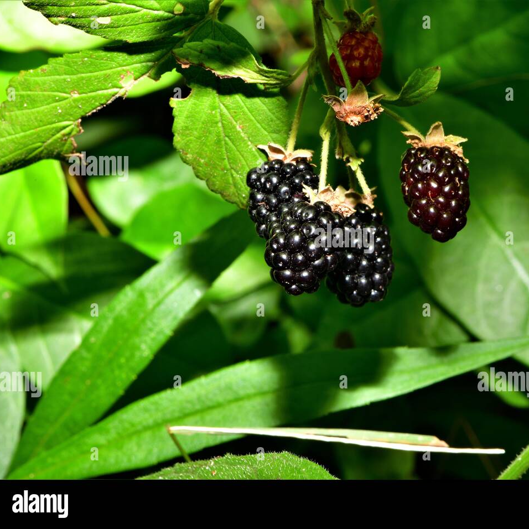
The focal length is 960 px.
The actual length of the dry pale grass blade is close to 2.7 inches.
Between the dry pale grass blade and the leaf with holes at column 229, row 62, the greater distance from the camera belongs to the dry pale grass blade.
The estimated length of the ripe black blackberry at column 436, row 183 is 0.8 inches.
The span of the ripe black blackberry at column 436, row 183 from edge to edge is 0.5 inches.
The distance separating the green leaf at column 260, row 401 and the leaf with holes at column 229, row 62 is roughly 3.3 inches.
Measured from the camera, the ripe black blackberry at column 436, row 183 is 6.7 inches away.
